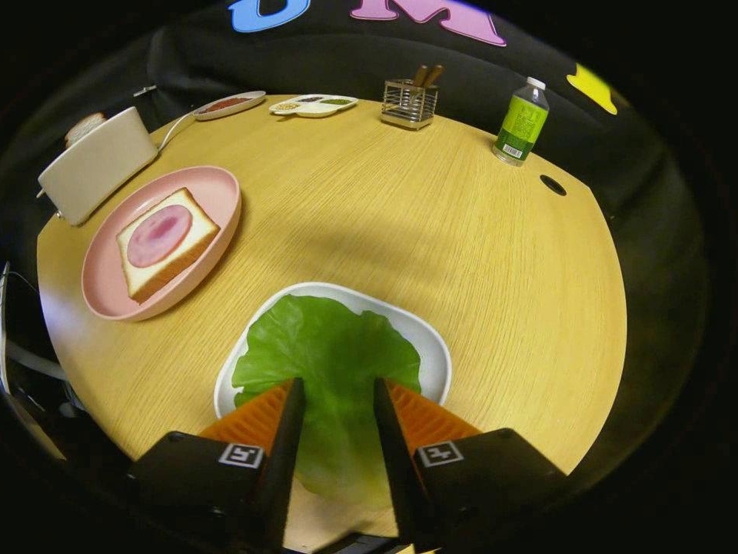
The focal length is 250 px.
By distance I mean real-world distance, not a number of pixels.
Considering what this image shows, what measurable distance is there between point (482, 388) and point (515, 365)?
0.124ft

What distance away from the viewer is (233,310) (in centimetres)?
17.6

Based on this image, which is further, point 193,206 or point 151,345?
point 193,206

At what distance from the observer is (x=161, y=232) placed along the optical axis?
0.17m

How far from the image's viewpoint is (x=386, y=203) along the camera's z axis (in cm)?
24.9

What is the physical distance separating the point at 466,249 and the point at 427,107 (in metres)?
0.33

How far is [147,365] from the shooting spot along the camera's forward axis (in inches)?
5.42

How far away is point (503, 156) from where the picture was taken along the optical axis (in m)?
0.33

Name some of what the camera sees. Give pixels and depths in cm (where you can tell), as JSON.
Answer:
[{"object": "small oval dish", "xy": [230, 105]}, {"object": "leafy greens", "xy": [324, 354], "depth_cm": 15.2}, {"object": "green-labelled bottle", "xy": [522, 123]}, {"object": "white divided dish", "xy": [314, 105], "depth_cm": 38.1}, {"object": "round wooden table", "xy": [459, 231], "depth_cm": 23.6}, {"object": "wire holder", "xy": [409, 104]}]

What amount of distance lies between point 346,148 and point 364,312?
276 millimetres

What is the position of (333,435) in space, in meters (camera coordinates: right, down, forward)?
(-0.019, 0.111, 0.123)

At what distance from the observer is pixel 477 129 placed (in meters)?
0.41

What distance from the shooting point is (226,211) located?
20.9 cm

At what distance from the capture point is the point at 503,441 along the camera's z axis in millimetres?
67

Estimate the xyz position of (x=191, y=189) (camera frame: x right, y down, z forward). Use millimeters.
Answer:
(-205, -123, 227)

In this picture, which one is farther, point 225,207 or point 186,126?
point 186,126

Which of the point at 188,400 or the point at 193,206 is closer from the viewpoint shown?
the point at 188,400

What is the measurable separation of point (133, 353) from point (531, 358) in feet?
1.15
